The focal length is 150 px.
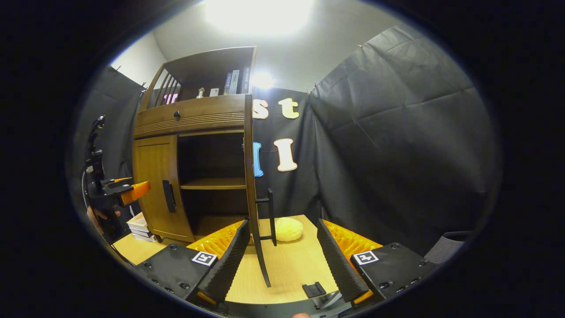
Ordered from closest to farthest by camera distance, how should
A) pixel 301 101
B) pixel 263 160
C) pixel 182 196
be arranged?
pixel 182 196
pixel 263 160
pixel 301 101

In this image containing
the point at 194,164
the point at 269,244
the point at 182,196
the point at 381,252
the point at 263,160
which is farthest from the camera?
the point at 263,160

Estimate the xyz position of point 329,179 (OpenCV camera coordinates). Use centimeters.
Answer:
(36.2, 15.2, 106.8)

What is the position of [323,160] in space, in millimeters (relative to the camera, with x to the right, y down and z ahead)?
(332, -23, 1150)

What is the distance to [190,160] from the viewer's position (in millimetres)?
744

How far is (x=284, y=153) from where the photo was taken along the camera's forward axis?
1273 mm

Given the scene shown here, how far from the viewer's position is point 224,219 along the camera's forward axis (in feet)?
2.437

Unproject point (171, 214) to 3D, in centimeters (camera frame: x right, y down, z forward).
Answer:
(-47.2, 24.7, 41.8)

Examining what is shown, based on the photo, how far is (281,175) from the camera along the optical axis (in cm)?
127.1

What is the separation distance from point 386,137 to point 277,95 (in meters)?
1.223

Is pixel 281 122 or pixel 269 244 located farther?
pixel 281 122

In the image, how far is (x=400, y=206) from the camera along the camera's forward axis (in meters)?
0.452

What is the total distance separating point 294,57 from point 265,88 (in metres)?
0.810

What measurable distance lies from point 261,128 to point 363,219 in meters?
1.174

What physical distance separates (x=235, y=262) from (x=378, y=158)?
71.2cm

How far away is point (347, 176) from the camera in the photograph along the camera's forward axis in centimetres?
91.4

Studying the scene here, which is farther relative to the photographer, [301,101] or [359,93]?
[301,101]

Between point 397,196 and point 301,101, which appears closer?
point 397,196

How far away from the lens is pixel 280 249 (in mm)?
583

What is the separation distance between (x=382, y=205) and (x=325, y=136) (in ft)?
2.593

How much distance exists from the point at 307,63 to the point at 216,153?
174.2 cm

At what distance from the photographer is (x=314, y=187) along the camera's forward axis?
4.201 ft

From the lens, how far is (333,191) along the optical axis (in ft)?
3.352
